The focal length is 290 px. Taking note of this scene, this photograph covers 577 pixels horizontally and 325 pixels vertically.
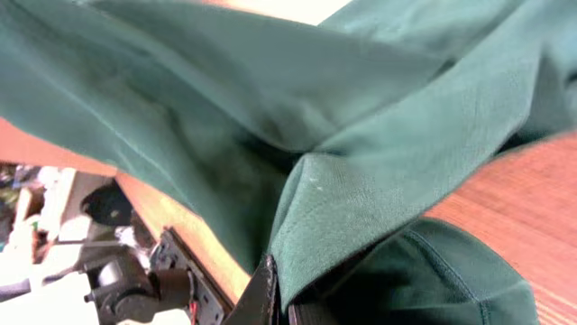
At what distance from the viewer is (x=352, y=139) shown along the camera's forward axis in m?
0.26

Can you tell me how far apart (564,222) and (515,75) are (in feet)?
0.38

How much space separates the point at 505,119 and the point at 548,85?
0.169ft

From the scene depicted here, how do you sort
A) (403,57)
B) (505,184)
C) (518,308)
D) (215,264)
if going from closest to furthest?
(518,308), (505,184), (403,57), (215,264)

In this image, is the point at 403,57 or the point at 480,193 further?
the point at 403,57

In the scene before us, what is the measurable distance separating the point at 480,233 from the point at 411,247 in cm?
7.3

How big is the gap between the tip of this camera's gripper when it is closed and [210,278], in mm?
432

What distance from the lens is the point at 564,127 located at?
0.22 m

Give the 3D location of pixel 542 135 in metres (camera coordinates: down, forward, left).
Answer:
(-0.020, 0.228, -0.202)

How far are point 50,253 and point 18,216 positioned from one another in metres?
0.29

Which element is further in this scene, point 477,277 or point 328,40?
point 328,40

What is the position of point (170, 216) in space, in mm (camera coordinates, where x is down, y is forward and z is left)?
(113, 602, 237)

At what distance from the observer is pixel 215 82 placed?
0.25 metres

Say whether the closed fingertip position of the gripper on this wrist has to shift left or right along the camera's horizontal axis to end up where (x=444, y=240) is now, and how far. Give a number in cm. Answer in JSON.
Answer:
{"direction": "right", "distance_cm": 12.5}

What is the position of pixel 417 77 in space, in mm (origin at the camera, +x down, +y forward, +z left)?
(-81, 278, -126)

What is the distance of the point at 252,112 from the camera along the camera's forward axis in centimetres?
26.8

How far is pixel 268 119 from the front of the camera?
277mm

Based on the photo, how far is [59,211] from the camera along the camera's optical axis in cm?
162.5

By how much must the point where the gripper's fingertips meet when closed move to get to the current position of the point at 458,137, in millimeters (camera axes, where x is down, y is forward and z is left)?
(-52, 118, -127)

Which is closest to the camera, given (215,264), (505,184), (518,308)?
(518,308)

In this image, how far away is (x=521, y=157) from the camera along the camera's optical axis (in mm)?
236

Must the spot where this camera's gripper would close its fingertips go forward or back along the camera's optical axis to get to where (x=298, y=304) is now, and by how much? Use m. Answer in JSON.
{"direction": "back", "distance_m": 0.033}

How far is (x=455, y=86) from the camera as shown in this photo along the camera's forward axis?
0.23m

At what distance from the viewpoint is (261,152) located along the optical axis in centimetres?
27.9

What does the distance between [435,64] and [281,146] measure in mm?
165

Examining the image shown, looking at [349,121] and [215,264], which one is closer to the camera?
[349,121]

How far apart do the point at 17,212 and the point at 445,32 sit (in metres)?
2.24
